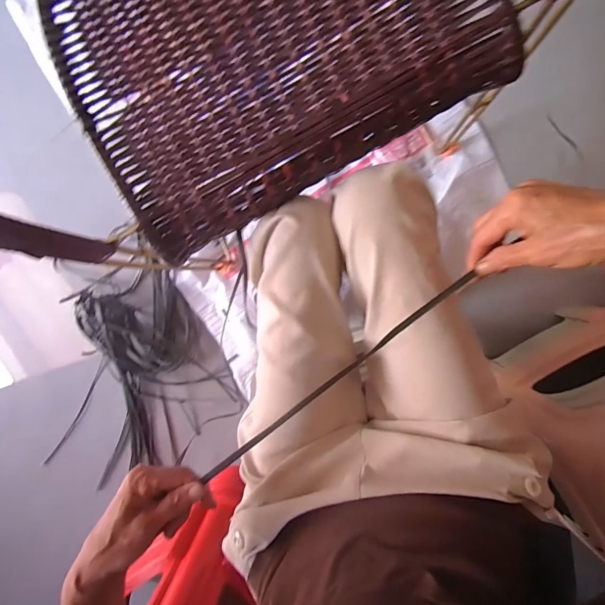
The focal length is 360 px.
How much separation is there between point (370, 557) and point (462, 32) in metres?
0.476

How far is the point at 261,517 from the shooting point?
0.371 m

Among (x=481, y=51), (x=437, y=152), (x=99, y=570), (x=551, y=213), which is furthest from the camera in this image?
(x=437, y=152)

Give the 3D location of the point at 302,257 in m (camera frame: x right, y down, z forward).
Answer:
(0.000, -0.048, 0.385)

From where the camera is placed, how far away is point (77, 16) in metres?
0.366

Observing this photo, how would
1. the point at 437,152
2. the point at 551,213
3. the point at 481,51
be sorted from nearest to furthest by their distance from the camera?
1. the point at 551,213
2. the point at 481,51
3. the point at 437,152

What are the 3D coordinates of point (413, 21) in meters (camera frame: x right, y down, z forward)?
(0.105, -0.265, 0.342)

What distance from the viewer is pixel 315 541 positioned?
0.340m

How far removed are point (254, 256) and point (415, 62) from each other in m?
0.251

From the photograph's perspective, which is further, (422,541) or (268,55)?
(268,55)

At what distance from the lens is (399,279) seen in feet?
1.174

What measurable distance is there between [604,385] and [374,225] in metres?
0.464

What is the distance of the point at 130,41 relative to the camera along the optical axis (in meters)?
0.363

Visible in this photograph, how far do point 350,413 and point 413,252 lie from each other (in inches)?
8.00

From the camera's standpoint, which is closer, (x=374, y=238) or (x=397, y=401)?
(x=374, y=238)

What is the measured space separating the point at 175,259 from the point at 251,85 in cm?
19.7

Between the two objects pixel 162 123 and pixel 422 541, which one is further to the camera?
pixel 162 123

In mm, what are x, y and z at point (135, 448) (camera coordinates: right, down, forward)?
(-403, 353, 874)

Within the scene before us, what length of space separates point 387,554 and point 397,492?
0.172 feet

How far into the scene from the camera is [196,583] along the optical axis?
59.1 centimetres

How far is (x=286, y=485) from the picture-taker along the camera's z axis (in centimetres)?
39.1

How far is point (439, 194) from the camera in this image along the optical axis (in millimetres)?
753

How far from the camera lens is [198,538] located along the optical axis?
67.0cm
